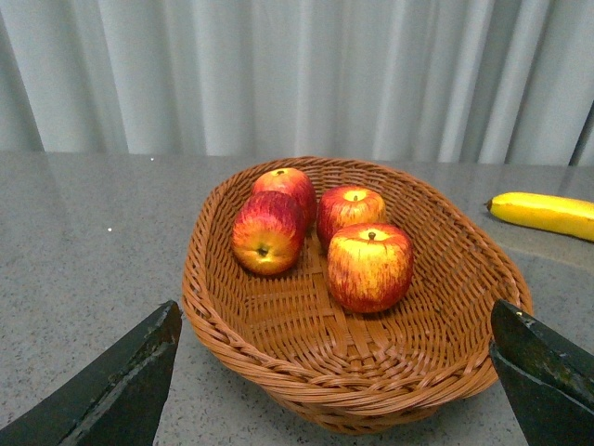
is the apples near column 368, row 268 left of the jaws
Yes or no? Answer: No
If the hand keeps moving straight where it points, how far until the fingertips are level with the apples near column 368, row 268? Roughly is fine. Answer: Roughly 13cm.
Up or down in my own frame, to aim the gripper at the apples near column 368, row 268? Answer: Down.
